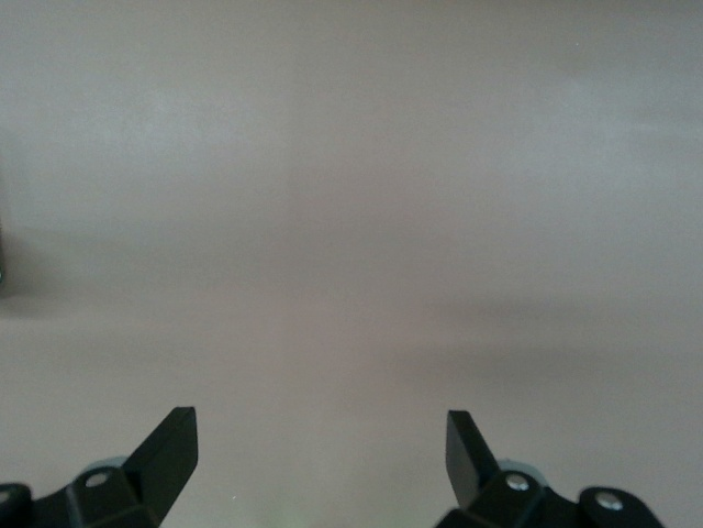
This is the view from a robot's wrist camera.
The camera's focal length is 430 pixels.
which of the spot at pixel column 569, row 51 and the spot at pixel column 109, row 492 does the camera see from farther away
Answer: the spot at pixel column 569, row 51
What is the distance between the spot at pixel column 240, row 197 and the spot at pixel column 680, row 332, measured point to point?
Answer: ~0.640 m
If you measured straight from the spot at pixel column 133, row 300 to the spot at pixel column 13, row 234 with a ruler, what would you get?
Answer: ~0.174 m
Range to the spot at pixel column 680, row 332?
Answer: ~0.597 m
Tell me the distance between the camera and the spot at pixel column 240, row 197.
Answer: ~0.553 m
The spot at pixel column 13, row 234 — depth?
Answer: ~0.554 m
